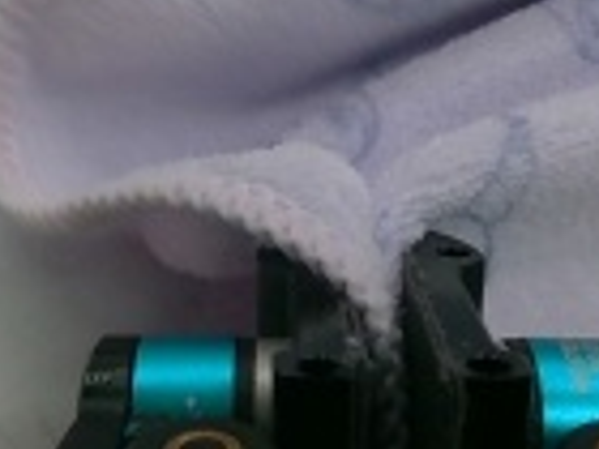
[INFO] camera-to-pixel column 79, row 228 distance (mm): 100
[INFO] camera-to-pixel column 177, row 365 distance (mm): 83
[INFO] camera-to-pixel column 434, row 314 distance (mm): 84
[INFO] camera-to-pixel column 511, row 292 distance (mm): 122
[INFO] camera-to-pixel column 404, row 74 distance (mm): 130
